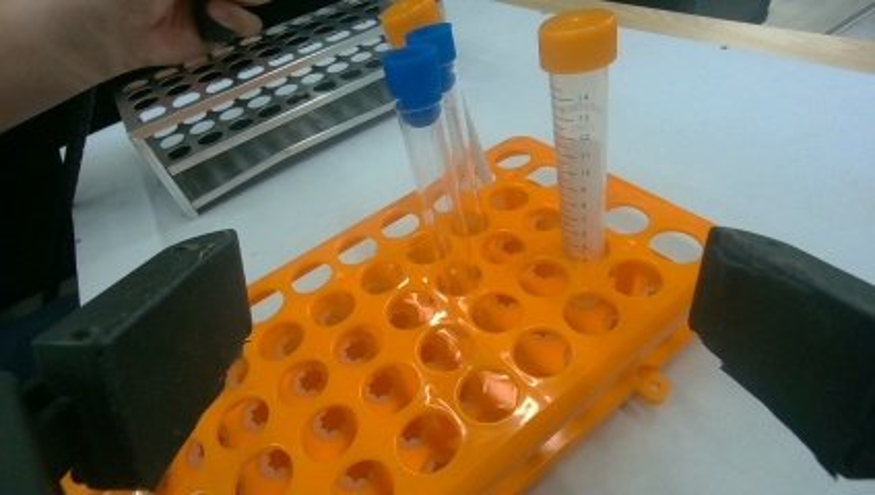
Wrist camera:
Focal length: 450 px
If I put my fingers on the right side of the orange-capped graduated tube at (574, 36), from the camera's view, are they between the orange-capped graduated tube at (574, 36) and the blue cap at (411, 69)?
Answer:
No.
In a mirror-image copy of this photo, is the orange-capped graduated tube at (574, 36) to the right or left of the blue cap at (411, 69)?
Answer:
Left.
